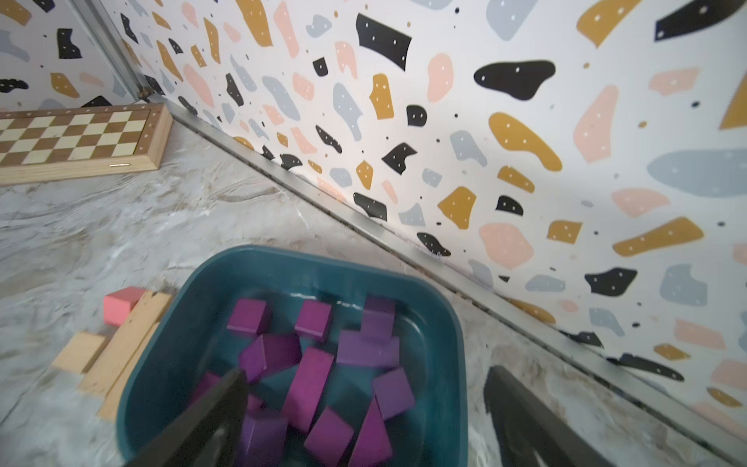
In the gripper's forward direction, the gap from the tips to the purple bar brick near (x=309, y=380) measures 9 cm.
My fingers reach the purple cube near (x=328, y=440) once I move 3 cm to the left, 14 cm down and 5 cm forward.
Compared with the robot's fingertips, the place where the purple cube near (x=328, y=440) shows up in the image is lower.
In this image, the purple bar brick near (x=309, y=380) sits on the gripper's left.
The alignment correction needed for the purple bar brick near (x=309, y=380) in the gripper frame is 5 cm to the left and 13 cm down.
